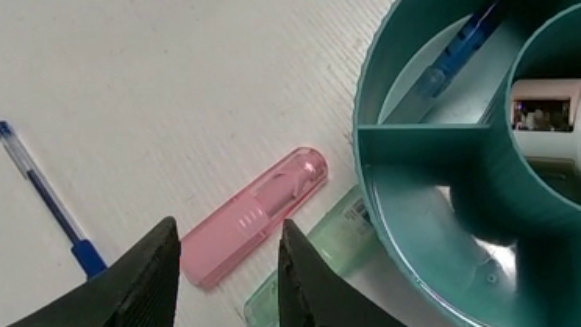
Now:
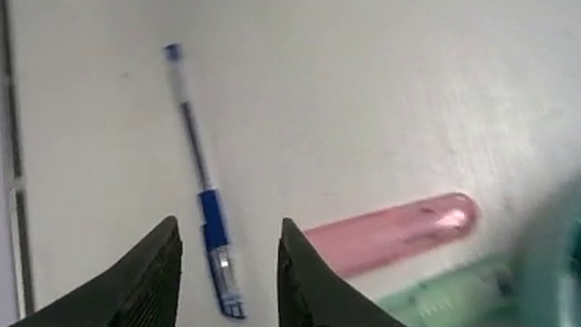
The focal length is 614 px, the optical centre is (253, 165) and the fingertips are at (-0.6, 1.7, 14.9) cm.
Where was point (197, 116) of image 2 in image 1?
[46, 177]
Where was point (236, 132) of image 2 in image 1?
[87, 175]
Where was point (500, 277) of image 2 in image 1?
[361, 208]
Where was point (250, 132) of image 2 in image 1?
[98, 171]
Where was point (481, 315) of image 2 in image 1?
[358, 251]
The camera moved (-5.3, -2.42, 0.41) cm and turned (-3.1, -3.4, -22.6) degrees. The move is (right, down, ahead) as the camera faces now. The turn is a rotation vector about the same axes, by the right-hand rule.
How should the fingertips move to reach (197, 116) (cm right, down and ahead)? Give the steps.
In image 1: (46, 177)
Lens distortion: small
Without the rotation = (46, 177) rotated by (3.1, 3.4, 22.6) degrees = (102, 72)
Disparity in x = 102 - 197 = -95 px
Pixels from centre = 102 - 253 = -151 px
Depth = (focal length * move right - pixels from centre * move ahead) / disparity = (614 * (-5.3) - (-151) * 0.41) / (-95) = (-3254.2 - (-61.91)) / (-95) = -3192.29 / (-95) = 33.6 cm
Right of the camera = (x - centre x) * depth / focal length = (197 - 253) * 33.6 / 614 = -3.1 cm
Down from the camera = (y - centre y) * depth / focal length = (116 - 165) * 33.6 / 614 = -2.7 cm
From the fingertips = (right, down, depth) - fingertips = (-3.1, -2.7, 33.6) - (-0.6, 1.7, 14.9) = (-2.5, -4.4, 18.7) cm
If I closed now, would that point be between the fingertips? no
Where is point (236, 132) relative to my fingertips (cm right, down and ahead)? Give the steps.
In image 1: (87, 175)
Lens distortion: small
Without the rotation = (87, 175) rotated by (3.1, 3.4, 22.6) degrees = (139, 86)
Disparity in x = 139 - 236 = -97 px
Pixels from centre = 139 - 253 = -114 px
Depth = (focal length * move right - pixels from centre * move ahead) / disparity = (614 * (-5.3) - (-114) * 0.41) / (-97) = (-3254.2 - (-46.74)) / (-97) = -3207.46 / (-97) = 33.1 cm
Right of the camera = (x - centre x) * depth / focal length = (236 - 253) * 33.1 / 614 = -0.9 cm
Down from the camera = (y - centre y) * depth / focal length = (132 - 165) * 33.1 / 614 = -1.8 cm
From the fingertips = (right, down, depth) - fingertips = (-0.9, -1.8, 33.1) - (-0.6, 1.7, 14.9) = (-0.3, -3.5, 18.2) cm
If I closed now, would that point be between the fingertips? no
